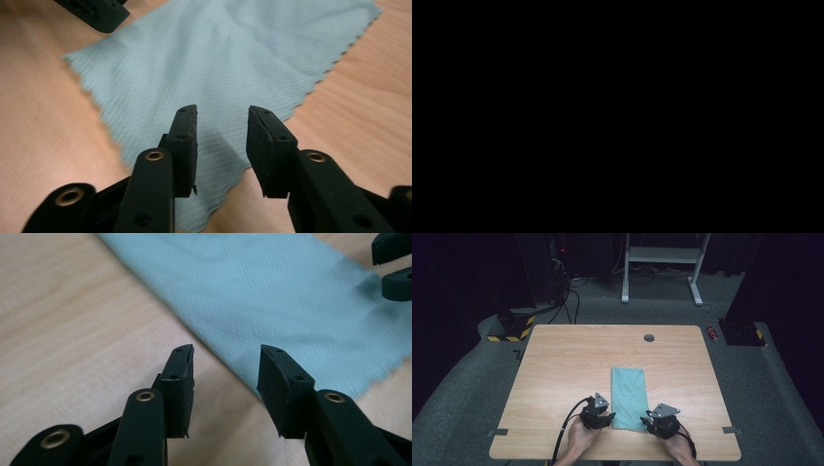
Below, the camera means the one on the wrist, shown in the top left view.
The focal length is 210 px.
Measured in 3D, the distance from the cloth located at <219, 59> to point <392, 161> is 12.4 centimetres.
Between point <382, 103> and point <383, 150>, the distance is 3.7 centimetres.
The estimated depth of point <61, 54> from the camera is 14.7 centimetres.
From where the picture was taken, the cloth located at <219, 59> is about 15.3 centimetres away.
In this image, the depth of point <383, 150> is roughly 12.6 centimetres.
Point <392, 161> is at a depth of 12.3 centimetres.
